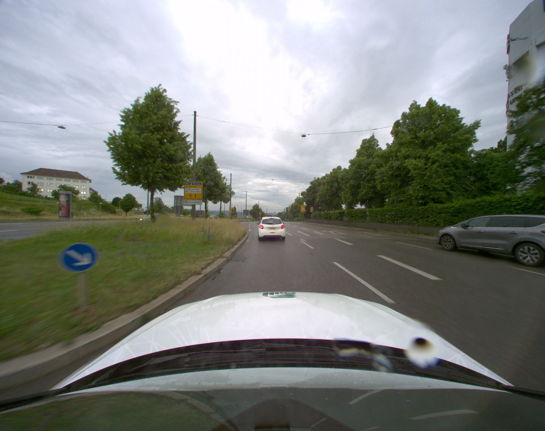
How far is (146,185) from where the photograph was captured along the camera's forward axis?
14.4 m

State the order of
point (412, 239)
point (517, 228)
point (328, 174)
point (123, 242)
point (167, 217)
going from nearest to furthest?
point (517, 228) < point (123, 242) < point (412, 239) < point (167, 217) < point (328, 174)

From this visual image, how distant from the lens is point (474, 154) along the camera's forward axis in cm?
1872

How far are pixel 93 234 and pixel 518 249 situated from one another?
16.8 meters

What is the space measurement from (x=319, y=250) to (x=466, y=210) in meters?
12.9

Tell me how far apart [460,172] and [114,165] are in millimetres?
28059

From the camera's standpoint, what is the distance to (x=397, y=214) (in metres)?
20.6

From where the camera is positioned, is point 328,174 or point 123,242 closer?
point 123,242

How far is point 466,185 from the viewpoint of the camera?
17.9 m

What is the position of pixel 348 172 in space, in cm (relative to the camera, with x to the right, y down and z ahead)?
(1061, -602, 3013)

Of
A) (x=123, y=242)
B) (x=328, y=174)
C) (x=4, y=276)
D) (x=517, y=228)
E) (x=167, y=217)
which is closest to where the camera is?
(x=4, y=276)

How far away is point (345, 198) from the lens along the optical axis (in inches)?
1274

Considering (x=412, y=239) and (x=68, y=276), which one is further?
(x=412, y=239)

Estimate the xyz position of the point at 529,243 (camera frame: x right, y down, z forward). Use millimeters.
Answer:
(7967, 914, 6428)

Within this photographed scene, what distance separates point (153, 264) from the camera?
5.49 m

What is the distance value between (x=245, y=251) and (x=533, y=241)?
31.5ft

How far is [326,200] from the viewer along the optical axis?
40.0 metres

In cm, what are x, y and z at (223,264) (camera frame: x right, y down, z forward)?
(-166, 154, 634)

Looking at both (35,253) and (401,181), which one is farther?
(401,181)

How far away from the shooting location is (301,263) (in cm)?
665

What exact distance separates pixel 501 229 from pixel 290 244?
8.32 metres

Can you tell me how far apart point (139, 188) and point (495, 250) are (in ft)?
65.5

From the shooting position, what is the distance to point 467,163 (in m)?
18.4
